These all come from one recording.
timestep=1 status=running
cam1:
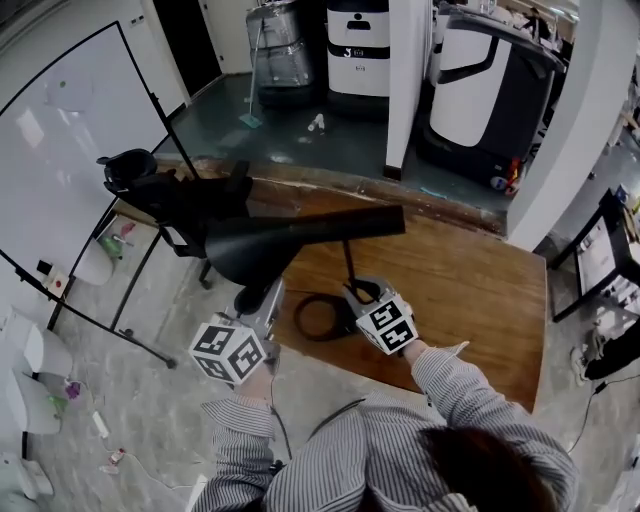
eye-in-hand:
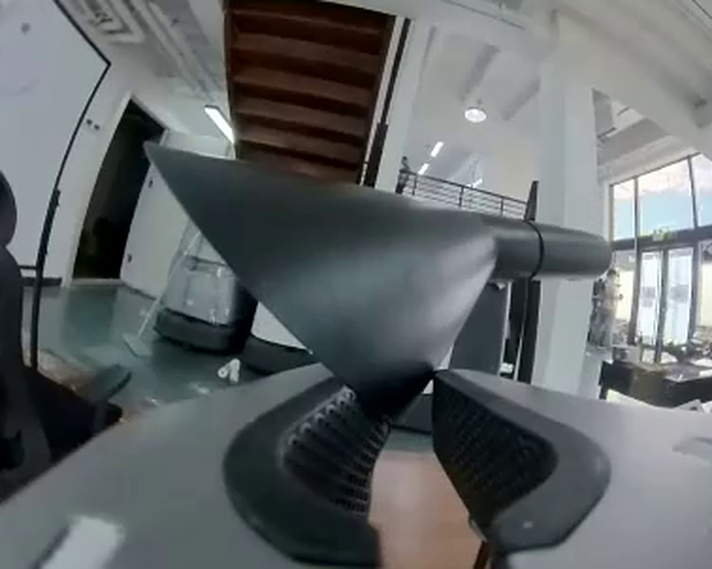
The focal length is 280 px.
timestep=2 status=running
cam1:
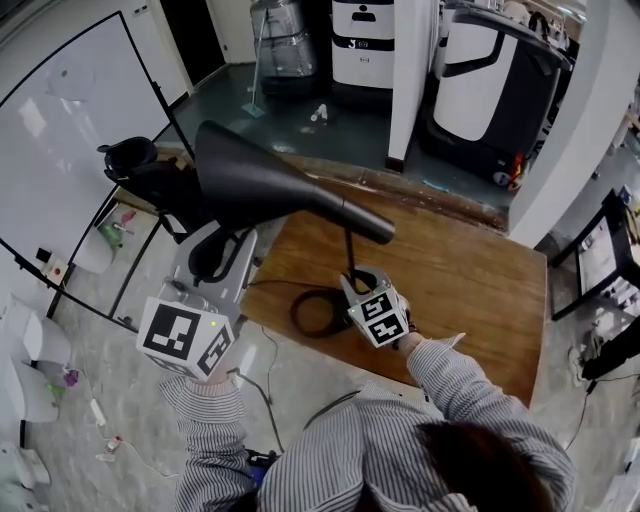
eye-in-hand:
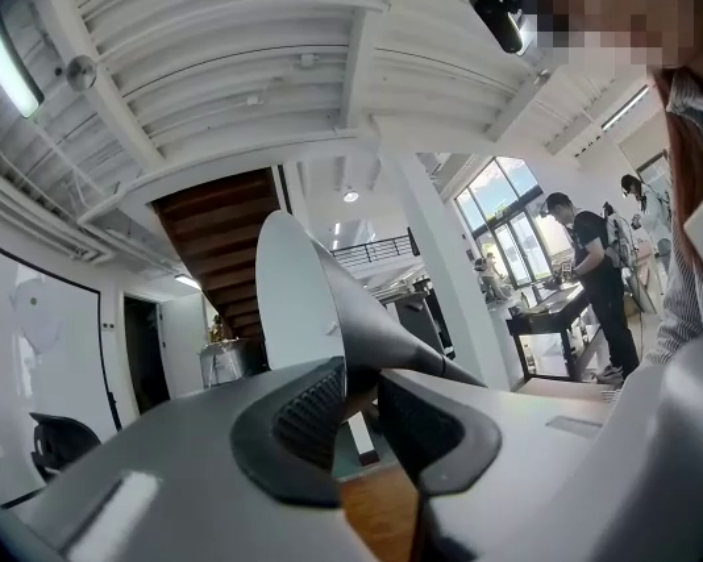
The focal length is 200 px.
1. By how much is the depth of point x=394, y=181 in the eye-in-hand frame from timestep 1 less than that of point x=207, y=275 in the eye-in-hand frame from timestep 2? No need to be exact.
96cm
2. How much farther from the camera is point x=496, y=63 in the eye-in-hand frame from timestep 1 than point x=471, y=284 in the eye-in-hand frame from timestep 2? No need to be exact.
237cm
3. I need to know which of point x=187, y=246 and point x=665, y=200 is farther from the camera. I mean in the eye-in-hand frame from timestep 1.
point x=665, y=200
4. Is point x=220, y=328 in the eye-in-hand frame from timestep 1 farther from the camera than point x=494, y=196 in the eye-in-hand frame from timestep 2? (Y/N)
N
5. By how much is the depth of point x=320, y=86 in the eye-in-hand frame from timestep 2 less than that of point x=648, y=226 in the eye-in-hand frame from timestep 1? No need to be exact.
348cm
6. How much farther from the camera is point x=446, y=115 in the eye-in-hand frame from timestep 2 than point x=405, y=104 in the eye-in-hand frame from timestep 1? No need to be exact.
31cm
